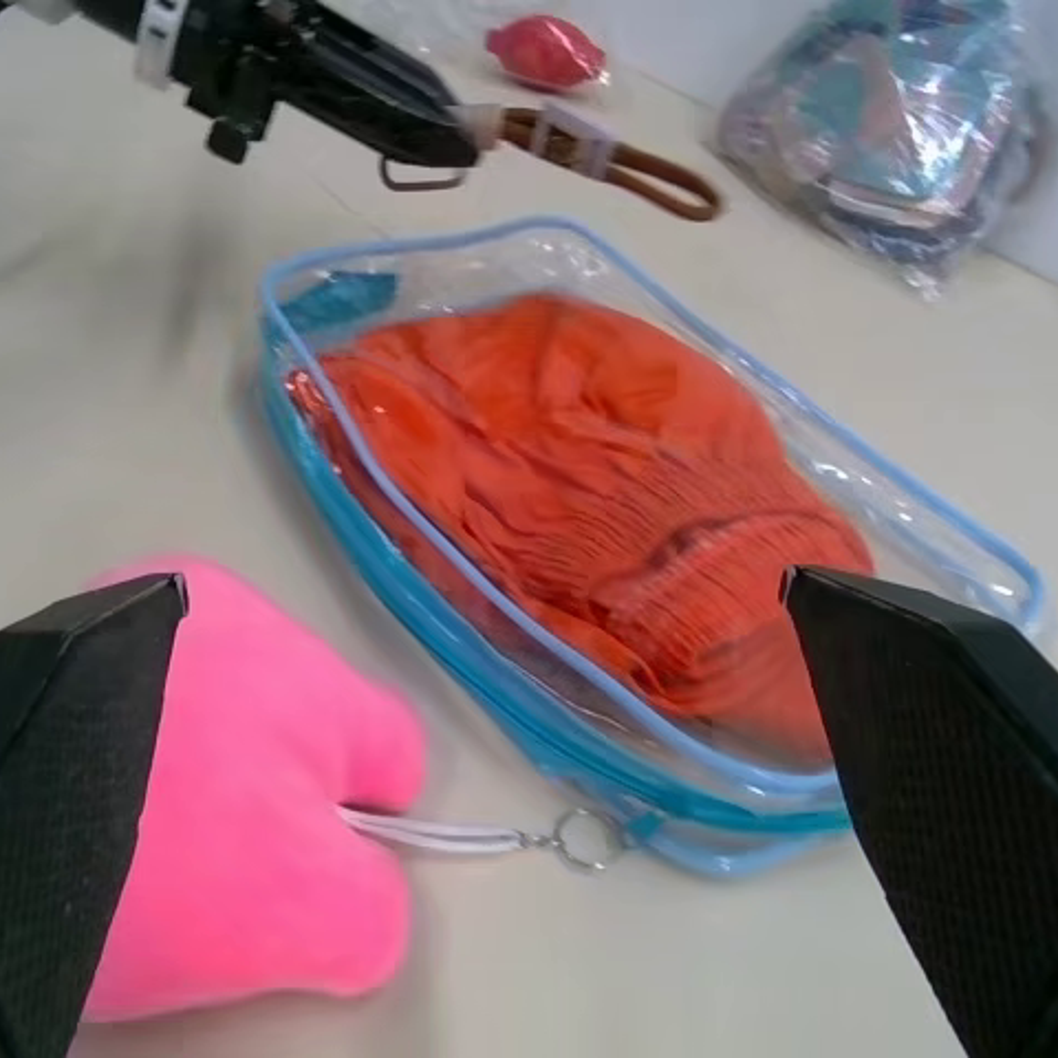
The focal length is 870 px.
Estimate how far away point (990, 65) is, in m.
0.518
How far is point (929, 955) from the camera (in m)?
0.073
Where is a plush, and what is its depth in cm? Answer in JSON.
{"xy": [252, 893], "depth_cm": 16.4}
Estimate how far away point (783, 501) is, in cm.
28.0
